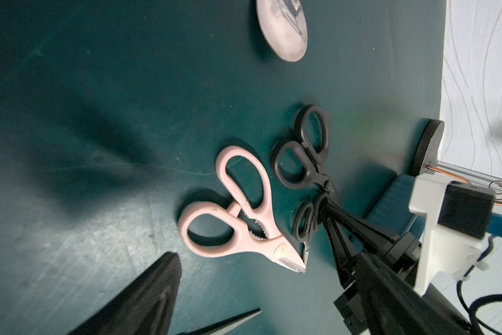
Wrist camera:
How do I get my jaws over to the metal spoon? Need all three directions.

right 0.8 cm / up 10.1 cm / forward 7.7 cm

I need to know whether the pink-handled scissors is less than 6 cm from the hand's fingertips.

no

